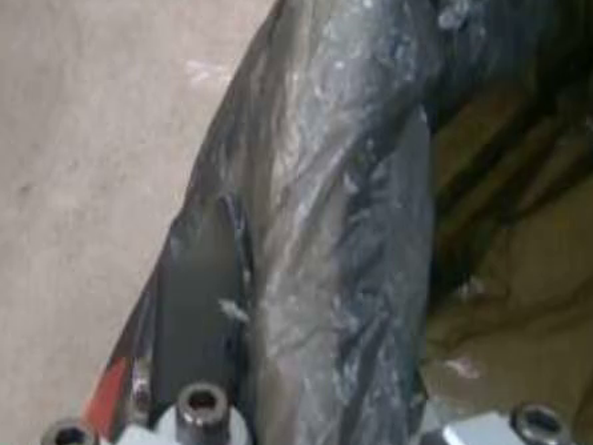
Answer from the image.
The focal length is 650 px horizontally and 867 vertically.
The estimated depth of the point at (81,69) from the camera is 72.1 centimetres.
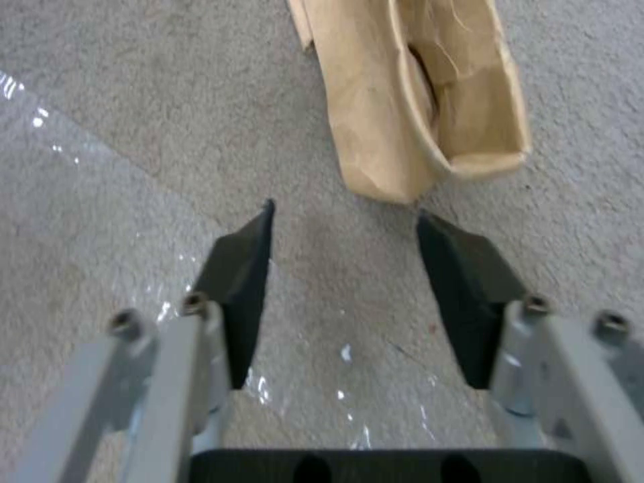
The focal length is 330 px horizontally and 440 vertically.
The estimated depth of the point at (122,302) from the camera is 15.3 centimetres.
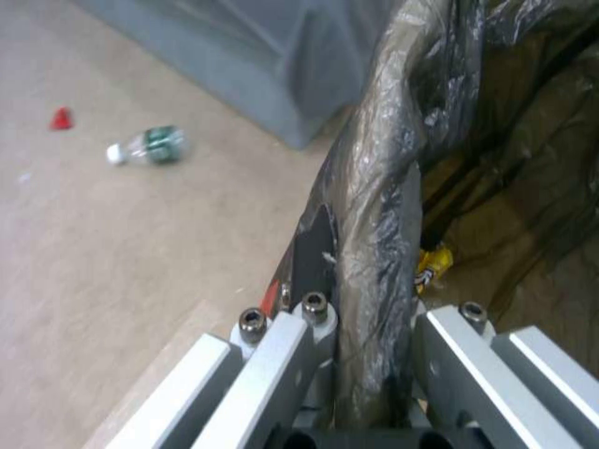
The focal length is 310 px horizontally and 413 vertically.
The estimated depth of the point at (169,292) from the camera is 54.0 centimetres.
